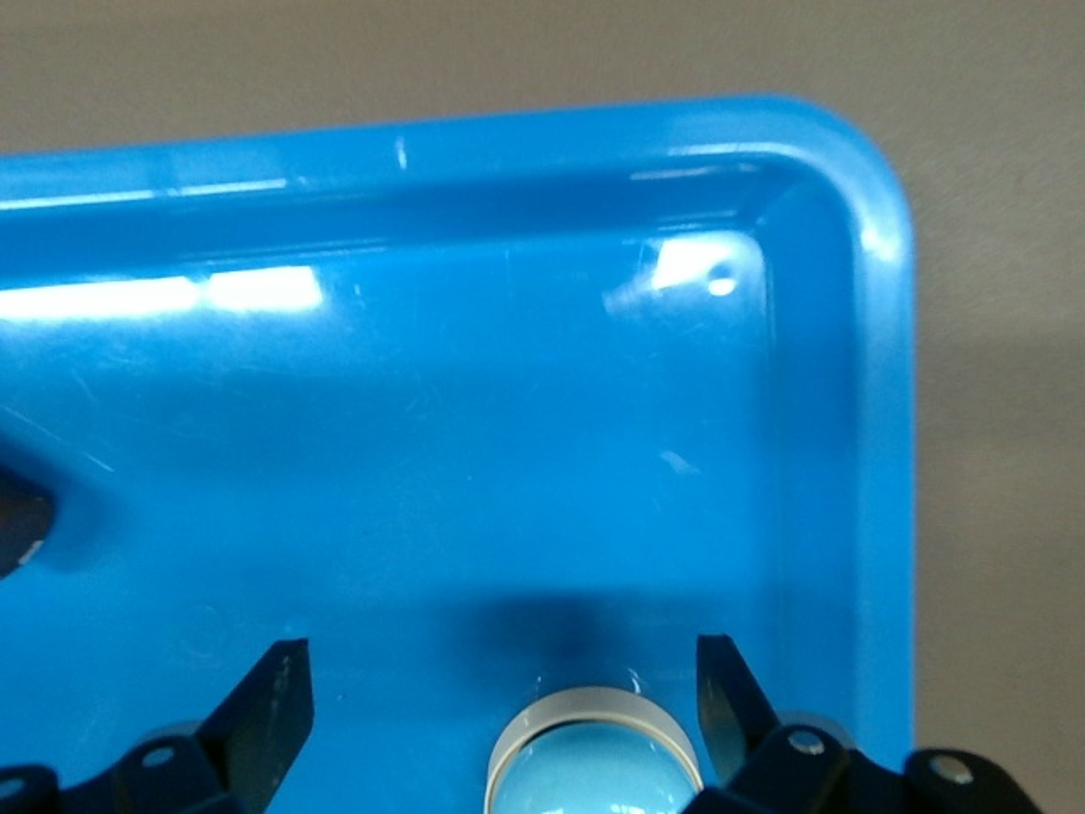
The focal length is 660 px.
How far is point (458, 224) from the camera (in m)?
0.174
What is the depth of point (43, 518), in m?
0.186
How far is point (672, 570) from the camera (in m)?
0.188
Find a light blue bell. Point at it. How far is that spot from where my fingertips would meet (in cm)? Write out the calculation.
Where the fingertips would meet: at (503, 648), depth ≈ 16.4 cm
Light blue bell: at (594, 762), depth ≈ 16.8 cm
Ahead = object depth − fingertip depth = 16.8 − 16.4 = 0.4 cm
Right of the fingertips ≈ 2.3 cm
Down from the fingertips ≈ 3.1 cm
Total distance = √(ahead² + right² + down²) = √(0.4² + 2.3² + 3.1²) = 3.9 cm
